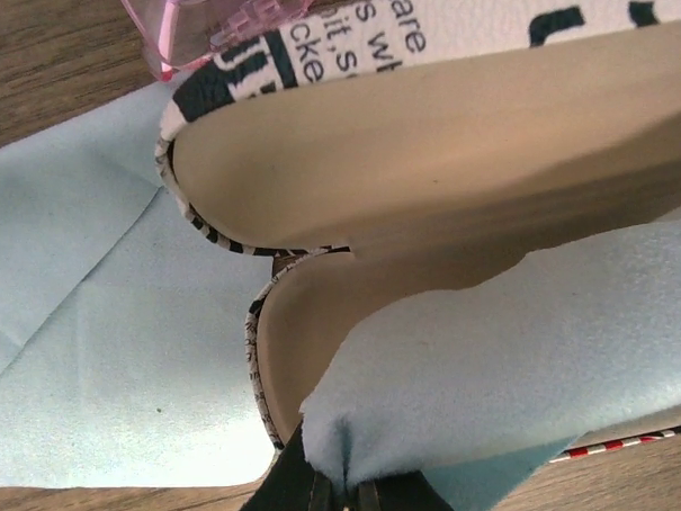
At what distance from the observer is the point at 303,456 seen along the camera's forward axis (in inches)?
2.62

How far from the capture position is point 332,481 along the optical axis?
0.214 feet

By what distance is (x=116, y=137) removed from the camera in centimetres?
11.3

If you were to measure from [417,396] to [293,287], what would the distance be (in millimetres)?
51

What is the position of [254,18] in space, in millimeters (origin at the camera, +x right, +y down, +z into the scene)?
(-19, -52, 97)

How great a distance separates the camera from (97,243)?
117 mm

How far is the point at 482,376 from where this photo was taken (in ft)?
0.232

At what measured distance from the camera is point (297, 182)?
88 millimetres

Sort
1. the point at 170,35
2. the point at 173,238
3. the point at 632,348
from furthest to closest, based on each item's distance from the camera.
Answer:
1. the point at 173,238
2. the point at 170,35
3. the point at 632,348

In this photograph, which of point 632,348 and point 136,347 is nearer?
point 632,348

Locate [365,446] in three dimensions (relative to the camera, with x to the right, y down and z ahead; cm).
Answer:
(0.4, 2.9, 6.7)

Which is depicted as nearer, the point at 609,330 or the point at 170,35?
the point at 609,330

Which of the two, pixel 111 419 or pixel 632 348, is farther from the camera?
pixel 111 419

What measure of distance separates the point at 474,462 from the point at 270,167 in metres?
0.063

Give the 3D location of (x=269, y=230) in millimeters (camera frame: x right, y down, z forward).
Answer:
(-16, -6, 97)

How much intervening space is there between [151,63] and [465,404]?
10.7cm

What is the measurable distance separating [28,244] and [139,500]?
80 mm

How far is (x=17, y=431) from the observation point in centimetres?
12.4

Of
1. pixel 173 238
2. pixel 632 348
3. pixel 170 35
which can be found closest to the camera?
pixel 632 348

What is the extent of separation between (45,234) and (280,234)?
0.067 meters

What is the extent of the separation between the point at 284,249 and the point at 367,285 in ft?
0.079

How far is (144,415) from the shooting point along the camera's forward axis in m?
0.125

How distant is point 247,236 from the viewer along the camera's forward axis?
0.095 meters
